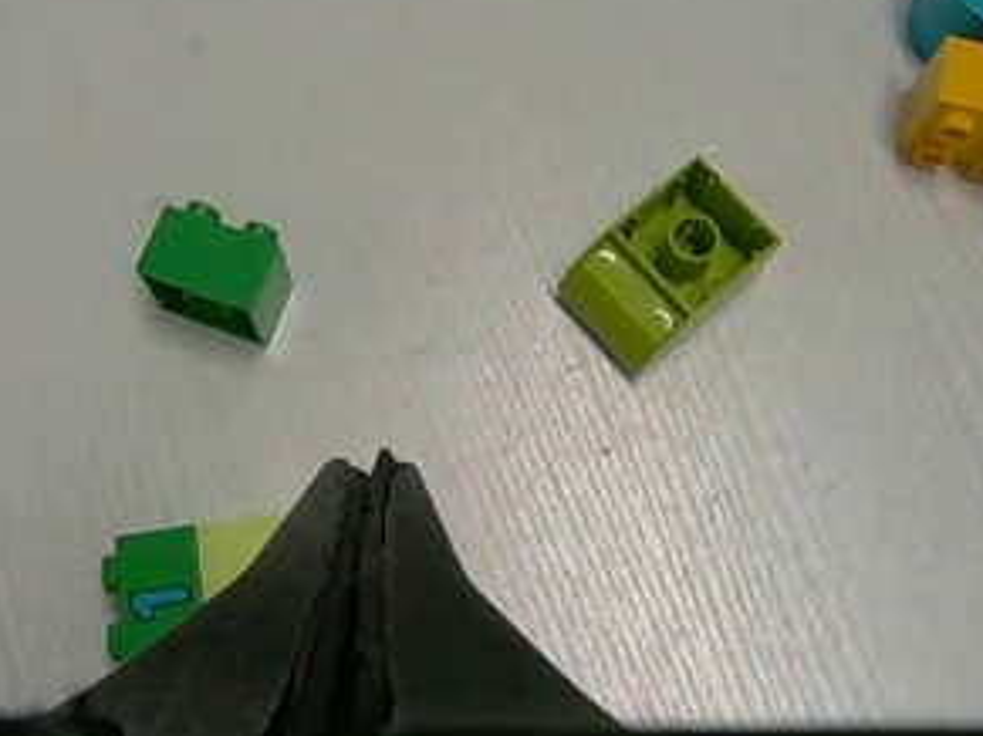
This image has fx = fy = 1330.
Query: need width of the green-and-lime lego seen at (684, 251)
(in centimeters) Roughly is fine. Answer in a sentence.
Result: Measured across, the green-and-lime lego seen at (684, 251) comes to 3 cm.
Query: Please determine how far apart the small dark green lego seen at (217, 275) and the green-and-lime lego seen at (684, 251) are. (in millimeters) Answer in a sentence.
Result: Going straight from the small dark green lego seen at (217, 275) to the green-and-lime lego seen at (684, 251) covers 121 mm.
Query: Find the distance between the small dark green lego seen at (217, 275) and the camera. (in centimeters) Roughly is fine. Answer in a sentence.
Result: The depth of the small dark green lego seen at (217, 275) is 33 cm.
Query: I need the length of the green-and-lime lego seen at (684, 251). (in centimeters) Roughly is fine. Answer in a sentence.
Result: End to end, the green-and-lime lego seen at (684, 251) spans about 5 cm.
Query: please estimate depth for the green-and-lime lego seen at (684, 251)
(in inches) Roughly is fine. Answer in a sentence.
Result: Looking through the camera, the green-and-lime lego seen at (684, 251) is about 14 in away.
